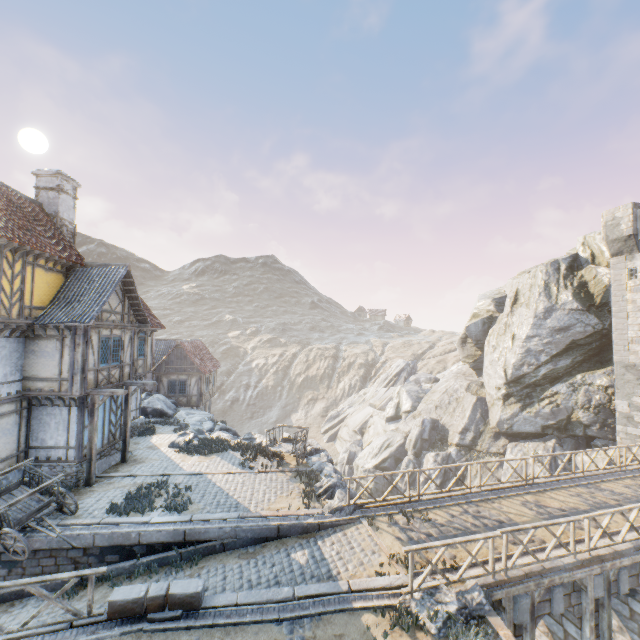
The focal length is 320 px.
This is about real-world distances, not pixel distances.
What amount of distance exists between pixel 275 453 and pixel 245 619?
10.1 m

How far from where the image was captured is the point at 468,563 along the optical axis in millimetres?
8477

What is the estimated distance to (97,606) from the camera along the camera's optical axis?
945cm

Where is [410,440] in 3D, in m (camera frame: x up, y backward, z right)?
(-12.40, -32.94, 9.32)

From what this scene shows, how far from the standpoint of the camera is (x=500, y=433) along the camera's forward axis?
27234mm

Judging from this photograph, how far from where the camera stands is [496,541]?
408 inches

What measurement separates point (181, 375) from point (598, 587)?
29.1 m

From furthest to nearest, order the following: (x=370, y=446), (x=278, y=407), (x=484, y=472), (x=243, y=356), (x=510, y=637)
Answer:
(x=243, y=356) > (x=278, y=407) > (x=370, y=446) > (x=484, y=472) > (x=510, y=637)

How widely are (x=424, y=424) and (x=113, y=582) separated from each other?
93.7 ft

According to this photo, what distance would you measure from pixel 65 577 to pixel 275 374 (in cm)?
5571

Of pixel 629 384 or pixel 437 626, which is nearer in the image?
pixel 437 626

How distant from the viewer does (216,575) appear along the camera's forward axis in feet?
32.7

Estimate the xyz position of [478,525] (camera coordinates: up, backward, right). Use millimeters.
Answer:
(-7225, -11250, 5572)

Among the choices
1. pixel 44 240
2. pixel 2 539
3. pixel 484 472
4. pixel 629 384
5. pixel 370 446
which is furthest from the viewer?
pixel 370 446

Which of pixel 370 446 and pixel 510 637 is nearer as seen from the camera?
pixel 510 637

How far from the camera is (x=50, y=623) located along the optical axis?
7074 mm

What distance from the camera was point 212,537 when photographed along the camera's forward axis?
10.9m

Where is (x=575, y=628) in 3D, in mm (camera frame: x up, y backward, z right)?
(-9369, -9719, 7760)

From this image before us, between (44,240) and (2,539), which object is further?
(44,240)

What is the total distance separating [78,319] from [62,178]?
849cm

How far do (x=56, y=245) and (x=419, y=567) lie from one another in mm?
18866

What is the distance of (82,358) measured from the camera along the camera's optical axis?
44.7 ft

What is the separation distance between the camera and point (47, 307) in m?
13.9
